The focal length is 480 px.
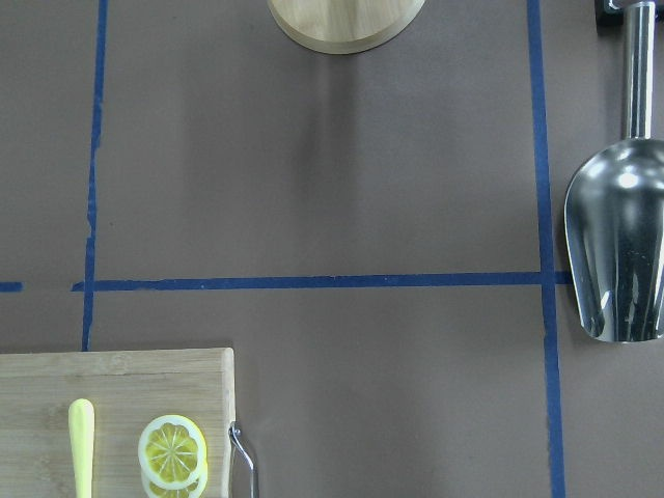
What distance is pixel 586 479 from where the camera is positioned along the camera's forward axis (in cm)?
36.0

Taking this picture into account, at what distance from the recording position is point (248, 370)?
41.3cm

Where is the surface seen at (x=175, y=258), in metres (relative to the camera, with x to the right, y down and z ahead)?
(-0.143, 0.010, 0.435)

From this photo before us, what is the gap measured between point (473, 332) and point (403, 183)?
0.445 feet

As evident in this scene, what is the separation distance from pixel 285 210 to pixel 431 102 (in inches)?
6.12

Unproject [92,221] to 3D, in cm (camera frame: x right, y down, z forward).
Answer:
(-22.7, -2.4, 45.3)

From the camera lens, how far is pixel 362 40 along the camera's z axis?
415mm

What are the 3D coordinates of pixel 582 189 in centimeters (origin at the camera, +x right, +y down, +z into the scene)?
(18.1, -4.2, 34.9)

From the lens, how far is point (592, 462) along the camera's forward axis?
36.1 cm

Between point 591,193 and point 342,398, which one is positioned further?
point 342,398

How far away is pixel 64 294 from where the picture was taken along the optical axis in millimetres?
450

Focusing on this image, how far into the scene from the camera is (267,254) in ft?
1.381

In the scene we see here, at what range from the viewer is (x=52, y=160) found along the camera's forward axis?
46.7 centimetres

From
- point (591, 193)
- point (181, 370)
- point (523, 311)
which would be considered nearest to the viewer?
point (591, 193)

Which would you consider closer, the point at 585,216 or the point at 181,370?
the point at 585,216

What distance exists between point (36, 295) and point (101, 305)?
69 mm

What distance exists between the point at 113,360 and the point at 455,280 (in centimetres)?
30.2

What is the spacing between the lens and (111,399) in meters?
0.415

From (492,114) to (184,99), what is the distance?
27.8cm

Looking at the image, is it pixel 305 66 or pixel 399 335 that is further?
pixel 305 66

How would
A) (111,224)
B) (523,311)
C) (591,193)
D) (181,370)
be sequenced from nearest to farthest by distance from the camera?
(591,193)
(523,311)
(181,370)
(111,224)

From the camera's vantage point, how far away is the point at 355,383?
1.302 feet

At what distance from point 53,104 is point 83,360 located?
9.97 inches
